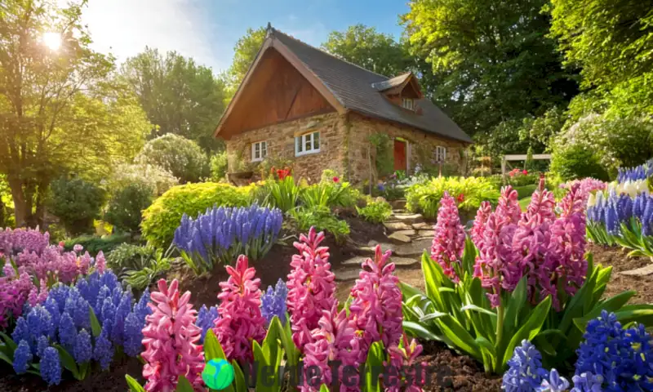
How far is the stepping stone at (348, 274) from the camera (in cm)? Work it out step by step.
Edges: (334, 274), (359, 273)
Real span: about 29.1 cm
Span in pixels = sqrt((359 - 334)^2 + (274 - 273)^2) = 25 px
Focal length: about 390 px
Distance from the camera = focal length * real span / span in pixels = 390 * 29.1 / 25 = 454.0 cm
